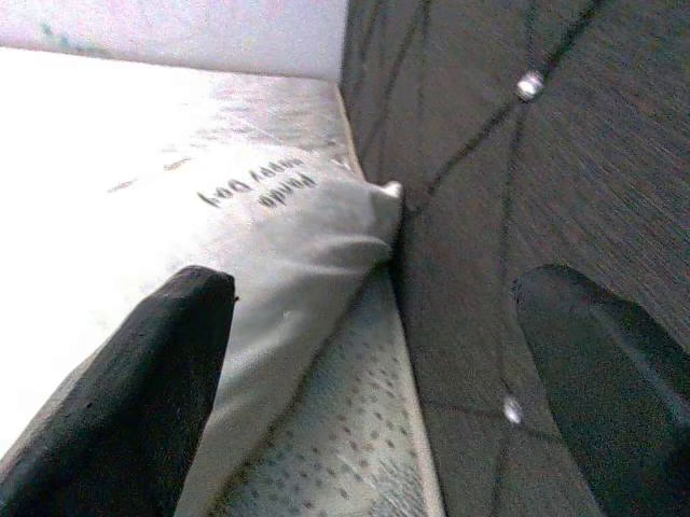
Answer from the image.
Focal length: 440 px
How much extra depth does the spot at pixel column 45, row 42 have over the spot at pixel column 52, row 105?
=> roughly 0.267 m
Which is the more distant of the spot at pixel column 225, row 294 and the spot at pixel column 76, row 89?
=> the spot at pixel column 76, row 89
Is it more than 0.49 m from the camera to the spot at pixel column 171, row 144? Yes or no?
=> yes
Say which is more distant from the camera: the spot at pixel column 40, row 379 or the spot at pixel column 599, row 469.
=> the spot at pixel column 40, row 379
